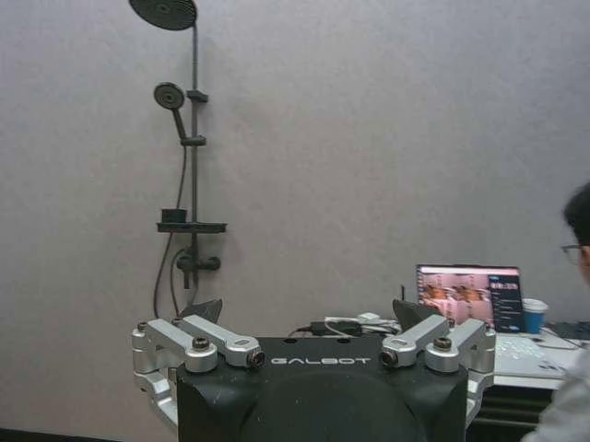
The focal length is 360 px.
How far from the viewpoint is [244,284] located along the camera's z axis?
5.265 feet

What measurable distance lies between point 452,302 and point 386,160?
0.603m

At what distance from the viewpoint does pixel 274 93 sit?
1537 mm

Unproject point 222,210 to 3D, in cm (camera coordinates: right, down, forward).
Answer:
(-30.4, -6.1, 160.2)

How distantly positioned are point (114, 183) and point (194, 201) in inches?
16.94

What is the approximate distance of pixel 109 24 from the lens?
5.366 ft

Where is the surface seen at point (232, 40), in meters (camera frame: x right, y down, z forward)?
(-0.253, -0.796, 1.552)

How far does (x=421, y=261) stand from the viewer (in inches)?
58.41

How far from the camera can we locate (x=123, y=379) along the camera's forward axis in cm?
172.3

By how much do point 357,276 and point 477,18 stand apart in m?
1.122

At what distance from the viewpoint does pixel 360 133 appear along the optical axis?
1491mm

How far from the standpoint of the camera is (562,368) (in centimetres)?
101.7

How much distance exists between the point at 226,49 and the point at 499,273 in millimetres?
1411

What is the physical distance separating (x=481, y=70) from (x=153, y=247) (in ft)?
5.149

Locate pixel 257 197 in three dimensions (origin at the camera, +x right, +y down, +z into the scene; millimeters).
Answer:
(-146, -116, 1574)

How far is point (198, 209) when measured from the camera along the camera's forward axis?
1619 millimetres

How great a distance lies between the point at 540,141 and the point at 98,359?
2163 millimetres

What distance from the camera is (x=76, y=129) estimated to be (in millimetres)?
1693

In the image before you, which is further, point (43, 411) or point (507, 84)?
point (43, 411)

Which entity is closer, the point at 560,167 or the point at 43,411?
the point at 560,167
